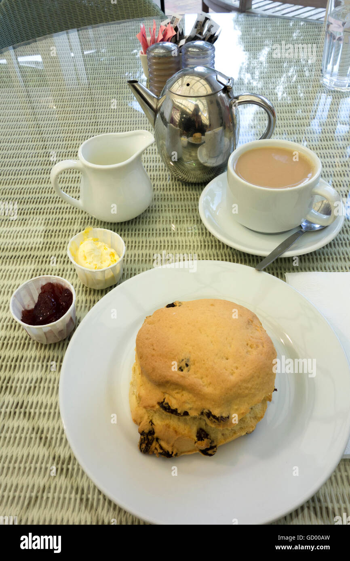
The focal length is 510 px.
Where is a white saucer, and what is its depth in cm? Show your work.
Location: (250, 238)
Edges: (198, 206), (325, 244)
Size in pixels = sqrt((325 - 198)^2 + (244 - 206)^2) = 133 px
Actual size ≈ 14.3 cm
Depth = focal length * actual size / size in pixels = 510 * 14.3 / 133 = 54.8 cm
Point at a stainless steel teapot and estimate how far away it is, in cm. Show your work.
Location: (197, 121)
Edges: (127, 83), (269, 137)
Size in pixels = sqrt((269 - 127)^2 + (137 - 83)^2) = 152 px
Actual size ≈ 16.9 cm
Depth = focal length * actual size / size in pixels = 510 * 16.9 / 152 = 56.7 cm
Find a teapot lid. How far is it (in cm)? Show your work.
Location: (197, 82)
Edges: (166, 84), (228, 79)
Size in pixels = sqrt((228 - 166)^2 + (84 - 79)^2) = 62 px
Actual size ≈ 6.9 cm
Depth = focal length * actual size / size in pixels = 510 * 6.9 / 62 = 56.8 cm
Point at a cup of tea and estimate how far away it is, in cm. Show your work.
Location: (276, 185)
Edges: (228, 166), (335, 208)
Size in pixels = sqrt((335 - 228)^2 + (208 - 166)^2) = 115 px
Actual size ≈ 12.0 cm
Depth = focal length * actual size / size in pixels = 510 * 12.0 / 115 = 53.2 cm
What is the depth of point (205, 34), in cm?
73.2
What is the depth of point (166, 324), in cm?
43.6
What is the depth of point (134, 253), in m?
0.569
